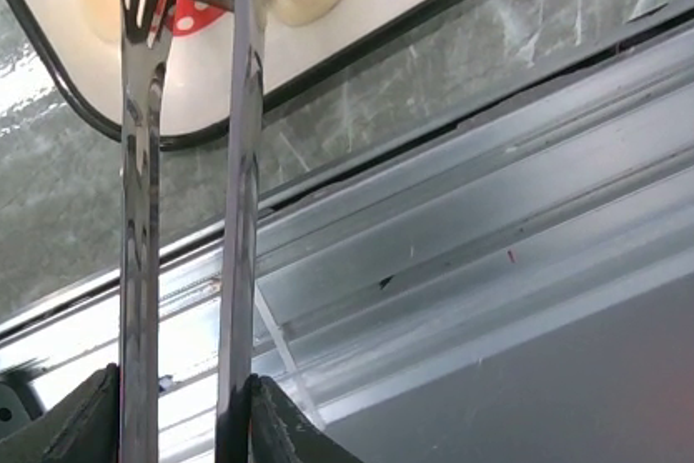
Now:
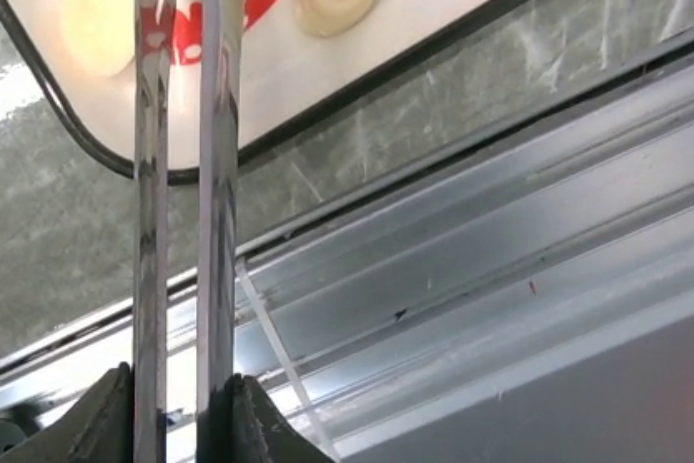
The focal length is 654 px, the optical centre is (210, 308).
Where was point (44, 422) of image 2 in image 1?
[36, 388]
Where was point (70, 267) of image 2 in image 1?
[64, 233]
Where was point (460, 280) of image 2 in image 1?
[441, 249]
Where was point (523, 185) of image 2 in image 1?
[502, 157]
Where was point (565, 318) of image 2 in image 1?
[542, 287]
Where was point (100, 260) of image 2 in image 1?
[94, 227]
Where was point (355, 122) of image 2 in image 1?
[341, 93]
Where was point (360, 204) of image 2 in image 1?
[345, 173]
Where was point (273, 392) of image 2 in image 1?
[261, 358]
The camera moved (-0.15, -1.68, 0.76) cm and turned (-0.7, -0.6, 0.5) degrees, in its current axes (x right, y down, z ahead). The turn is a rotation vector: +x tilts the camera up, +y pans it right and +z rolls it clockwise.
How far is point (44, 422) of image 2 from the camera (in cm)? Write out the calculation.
Match in image 1: (36, 388)
Lens distortion: small
Corrected for the turn = (36, 388) rotated by (0.7, 0.6, -0.5) degrees = (44, 381)
Shift in y = 381 - 422 = -41 px
Pixels from centre = 381 - 308 = 73 px
Depth = (focal length * move down - pixels from centre * move ahead) / shift = (654 * (-1.68) - 73 * 0.76) / (-41) = (-1098.72 - 55.48) / (-41) = -1154.2 / (-41) = 28.2 cm
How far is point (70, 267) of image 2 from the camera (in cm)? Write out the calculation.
Match in image 1: (64, 233)
Lens distortion: small
Corrected for the turn = (64, 233) rotated by (0.7, 0.6, -0.5) degrees = (70, 226)
Shift in y = 226 - 267 = -41 px
Pixels from centre = 226 - 308 = -82 px
Depth = (focal length * move down - pixels from centre * move ahead) / shift = (654 * (-1.68) - (-82) * 0.76) / (-41) = (-1098.72 - (-62.32)) / (-41) = -1036.4 / (-41) = 25.3 cm
